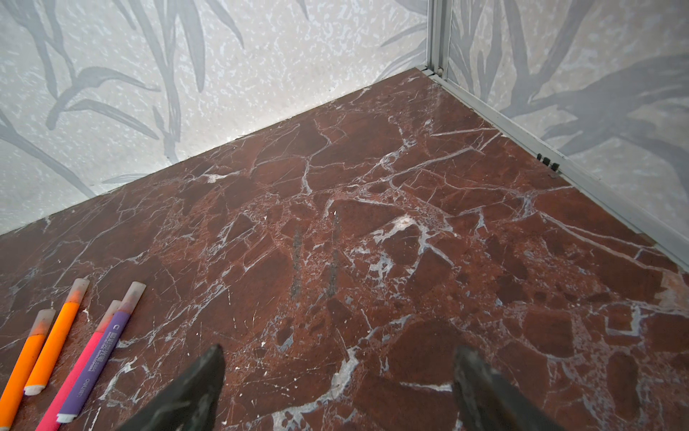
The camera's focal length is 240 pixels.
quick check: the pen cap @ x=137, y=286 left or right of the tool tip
left
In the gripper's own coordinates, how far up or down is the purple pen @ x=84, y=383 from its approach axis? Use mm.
down by 168
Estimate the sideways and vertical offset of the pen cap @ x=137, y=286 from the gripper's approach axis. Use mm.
left by 252 / down by 127
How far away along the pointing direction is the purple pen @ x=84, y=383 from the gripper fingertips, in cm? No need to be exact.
9
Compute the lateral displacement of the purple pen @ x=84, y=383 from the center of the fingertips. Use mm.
left by 256
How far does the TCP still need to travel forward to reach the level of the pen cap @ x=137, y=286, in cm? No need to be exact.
18
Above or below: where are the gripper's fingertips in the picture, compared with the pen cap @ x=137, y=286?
below
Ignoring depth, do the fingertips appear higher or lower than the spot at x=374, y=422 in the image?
higher
